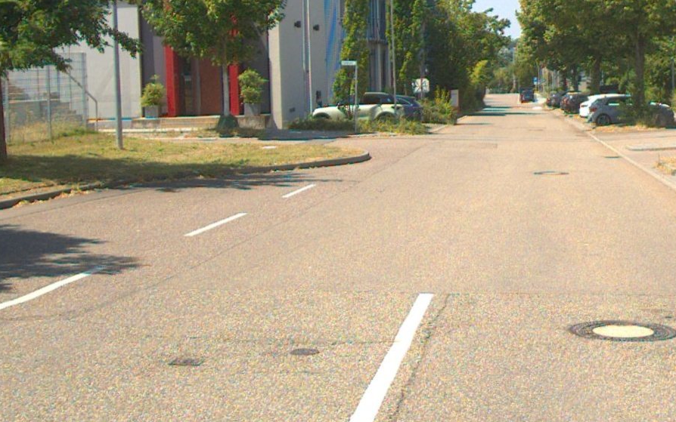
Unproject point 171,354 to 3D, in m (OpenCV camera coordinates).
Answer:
(-1.04, 0.86, 8.07)

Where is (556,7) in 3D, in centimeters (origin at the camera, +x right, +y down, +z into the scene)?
(938, -836, 5185)

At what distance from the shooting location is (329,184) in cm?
2366

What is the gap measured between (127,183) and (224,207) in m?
4.73

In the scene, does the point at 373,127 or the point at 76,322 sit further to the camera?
the point at 373,127

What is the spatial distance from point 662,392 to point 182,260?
22.7ft

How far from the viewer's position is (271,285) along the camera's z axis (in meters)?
11.0

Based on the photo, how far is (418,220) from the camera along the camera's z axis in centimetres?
1680

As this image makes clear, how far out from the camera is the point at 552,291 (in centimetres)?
1033

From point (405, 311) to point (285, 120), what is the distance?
43409 millimetres

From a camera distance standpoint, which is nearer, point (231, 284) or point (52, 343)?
point (52, 343)

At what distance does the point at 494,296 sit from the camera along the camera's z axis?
1021 cm

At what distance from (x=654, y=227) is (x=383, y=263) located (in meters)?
4.95

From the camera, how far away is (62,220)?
17.0m

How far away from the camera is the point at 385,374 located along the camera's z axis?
7.33 m

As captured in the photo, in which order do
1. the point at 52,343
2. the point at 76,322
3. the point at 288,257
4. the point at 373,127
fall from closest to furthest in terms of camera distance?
the point at 52,343 < the point at 76,322 < the point at 288,257 < the point at 373,127

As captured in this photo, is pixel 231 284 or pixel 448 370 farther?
pixel 231 284

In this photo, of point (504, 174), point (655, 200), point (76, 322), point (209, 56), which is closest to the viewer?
point (76, 322)

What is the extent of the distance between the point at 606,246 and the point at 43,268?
593 centimetres

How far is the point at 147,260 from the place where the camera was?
41.8ft

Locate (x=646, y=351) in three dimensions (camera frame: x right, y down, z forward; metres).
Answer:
(1.99, 0.88, 7.82)

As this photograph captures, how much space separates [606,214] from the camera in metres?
17.3

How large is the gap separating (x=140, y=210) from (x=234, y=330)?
9.83 meters
